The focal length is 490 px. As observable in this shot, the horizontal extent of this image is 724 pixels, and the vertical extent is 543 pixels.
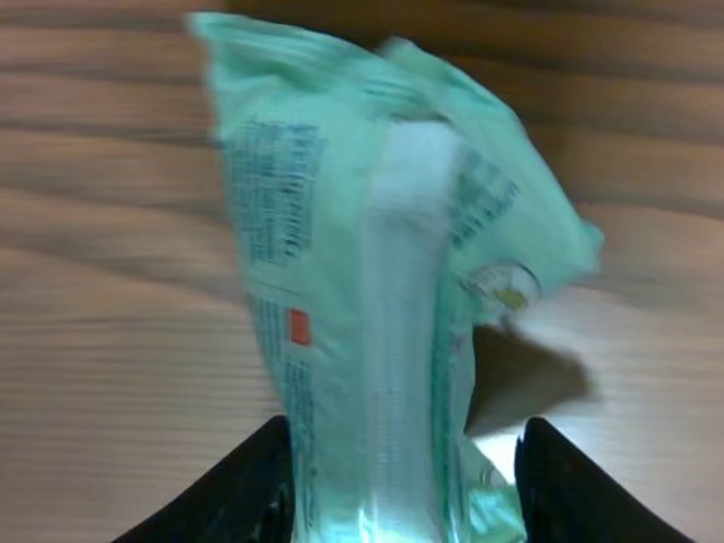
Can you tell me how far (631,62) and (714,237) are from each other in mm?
41

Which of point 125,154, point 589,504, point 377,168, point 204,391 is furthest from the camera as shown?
point 204,391

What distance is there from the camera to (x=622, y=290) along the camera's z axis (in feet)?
0.342

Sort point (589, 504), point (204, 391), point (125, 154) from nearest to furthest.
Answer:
point (589, 504) < point (125, 154) < point (204, 391)

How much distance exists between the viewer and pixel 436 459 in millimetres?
93

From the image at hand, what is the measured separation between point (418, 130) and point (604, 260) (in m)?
0.051

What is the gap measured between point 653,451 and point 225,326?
11.3 cm

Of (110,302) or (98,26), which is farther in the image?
(110,302)

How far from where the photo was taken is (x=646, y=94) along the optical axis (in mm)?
89

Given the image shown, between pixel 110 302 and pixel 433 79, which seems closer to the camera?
pixel 433 79

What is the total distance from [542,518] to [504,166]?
0.194 feet

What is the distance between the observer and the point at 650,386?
112mm

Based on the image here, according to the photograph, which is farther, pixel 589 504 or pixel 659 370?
pixel 659 370

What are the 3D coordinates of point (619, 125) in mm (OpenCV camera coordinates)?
(50, -29, 92)

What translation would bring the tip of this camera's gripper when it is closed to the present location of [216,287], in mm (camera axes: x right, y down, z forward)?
(-41, -30, 22)

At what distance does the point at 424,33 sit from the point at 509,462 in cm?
10.4

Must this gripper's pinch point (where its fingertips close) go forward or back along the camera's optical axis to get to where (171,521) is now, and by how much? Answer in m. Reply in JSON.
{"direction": "back", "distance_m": 0.034}

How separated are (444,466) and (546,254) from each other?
0.047m

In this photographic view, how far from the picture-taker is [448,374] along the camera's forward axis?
92mm

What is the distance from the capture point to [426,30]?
0.090 meters

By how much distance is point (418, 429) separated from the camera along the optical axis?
0.091 m

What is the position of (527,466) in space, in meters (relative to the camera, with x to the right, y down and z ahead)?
(0.029, 0.034, 0.082)

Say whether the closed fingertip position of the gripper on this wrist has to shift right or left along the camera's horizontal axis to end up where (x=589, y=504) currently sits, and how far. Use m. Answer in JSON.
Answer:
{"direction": "right", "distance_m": 0.022}

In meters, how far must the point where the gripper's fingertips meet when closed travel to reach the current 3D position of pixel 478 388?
0.032

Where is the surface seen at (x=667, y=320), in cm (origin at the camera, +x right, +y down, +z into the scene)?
(7.0, 1.1, 10.5)

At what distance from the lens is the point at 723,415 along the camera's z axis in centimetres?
11.3

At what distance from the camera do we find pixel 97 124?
10.6 cm
